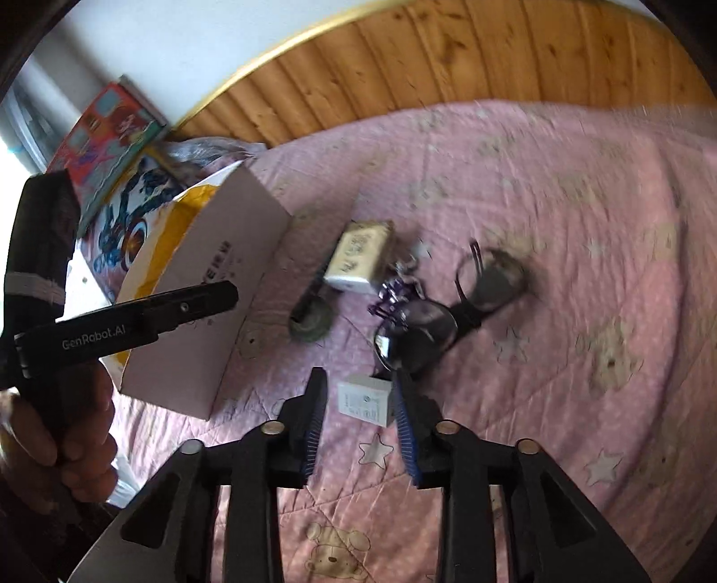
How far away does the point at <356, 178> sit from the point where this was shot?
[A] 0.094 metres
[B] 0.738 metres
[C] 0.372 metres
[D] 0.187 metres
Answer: [C]
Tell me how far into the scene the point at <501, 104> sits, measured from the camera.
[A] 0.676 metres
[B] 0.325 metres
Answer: [B]
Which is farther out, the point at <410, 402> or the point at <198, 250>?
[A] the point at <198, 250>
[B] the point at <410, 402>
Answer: [A]
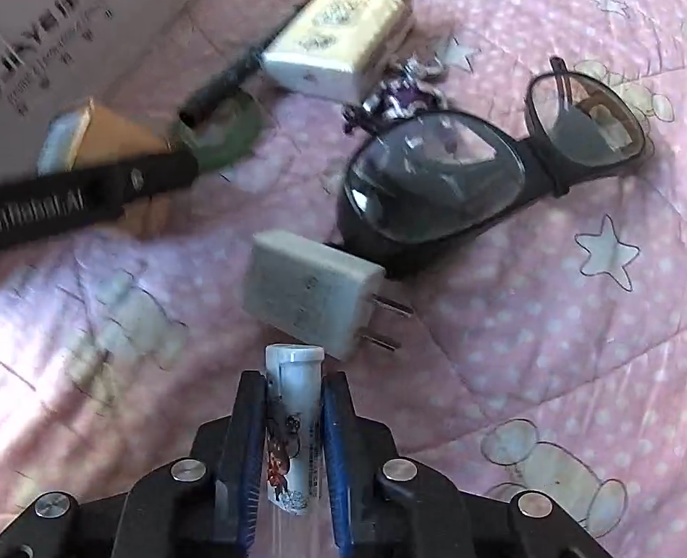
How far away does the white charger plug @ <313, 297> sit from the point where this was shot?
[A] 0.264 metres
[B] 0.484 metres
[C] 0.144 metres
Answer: [C]
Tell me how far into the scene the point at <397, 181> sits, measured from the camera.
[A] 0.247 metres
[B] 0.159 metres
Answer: [B]
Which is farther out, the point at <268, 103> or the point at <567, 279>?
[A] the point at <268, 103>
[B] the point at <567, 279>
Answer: [A]
